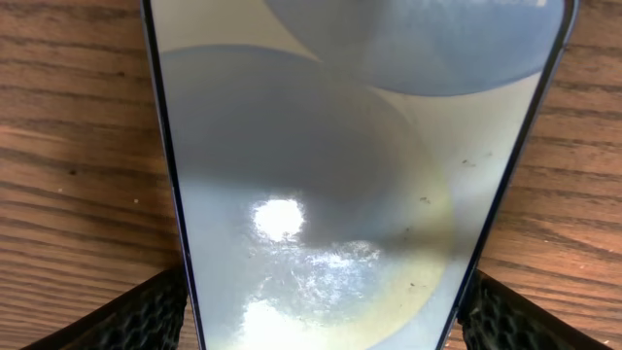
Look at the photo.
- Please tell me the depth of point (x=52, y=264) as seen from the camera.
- approx. 93 mm
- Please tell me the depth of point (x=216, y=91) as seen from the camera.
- approx. 66 mm
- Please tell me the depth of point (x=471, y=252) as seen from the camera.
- approx. 85 mm
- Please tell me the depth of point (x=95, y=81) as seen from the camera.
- approx. 68 mm
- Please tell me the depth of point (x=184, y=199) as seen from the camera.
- approx. 78 mm
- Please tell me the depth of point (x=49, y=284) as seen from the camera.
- approx. 96 mm
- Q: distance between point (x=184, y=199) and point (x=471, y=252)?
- approx. 77 mm
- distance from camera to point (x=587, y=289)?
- approx. 97 mm
